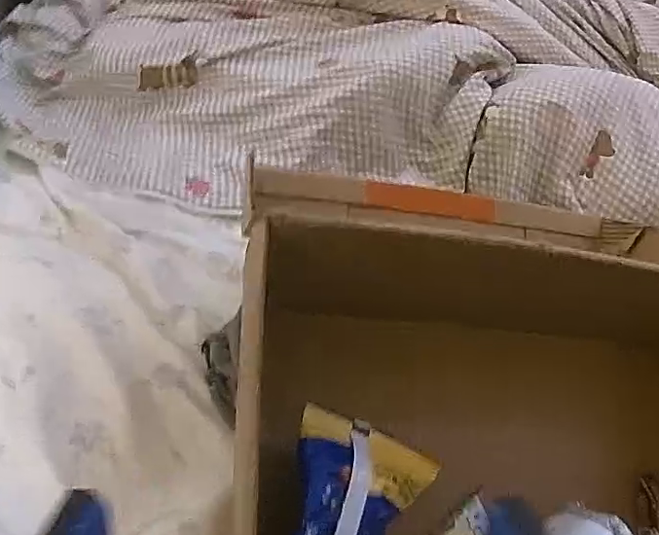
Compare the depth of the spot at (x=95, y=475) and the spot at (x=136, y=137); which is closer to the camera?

The spot at (x=95, y=475)

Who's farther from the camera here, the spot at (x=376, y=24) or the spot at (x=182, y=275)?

The spot at (x=376, y=24)

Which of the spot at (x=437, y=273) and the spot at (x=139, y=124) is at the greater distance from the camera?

The spot at (x=139, y=124)

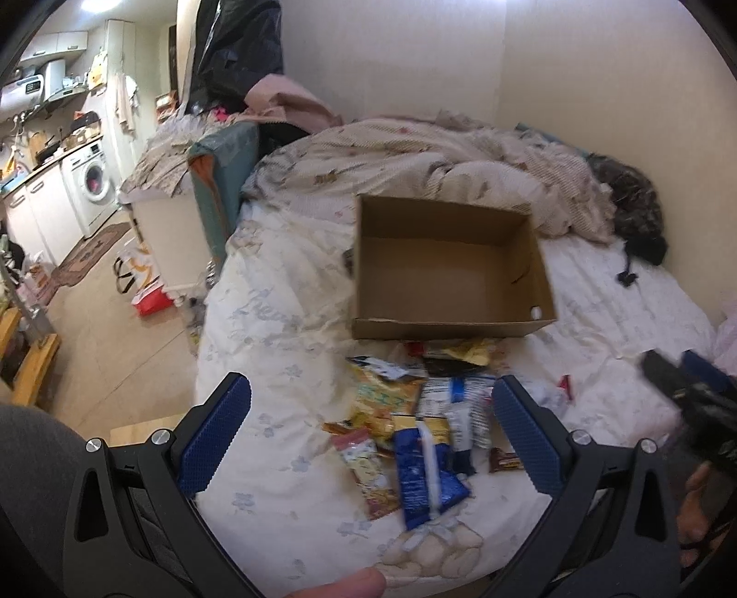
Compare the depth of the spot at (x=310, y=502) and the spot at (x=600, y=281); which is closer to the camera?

The spot at (x=310, y=502)

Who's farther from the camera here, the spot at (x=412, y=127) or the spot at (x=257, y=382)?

The spot at (x=412, y=127)

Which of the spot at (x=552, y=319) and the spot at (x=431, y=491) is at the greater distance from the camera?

The spot at (x=552, y=319)

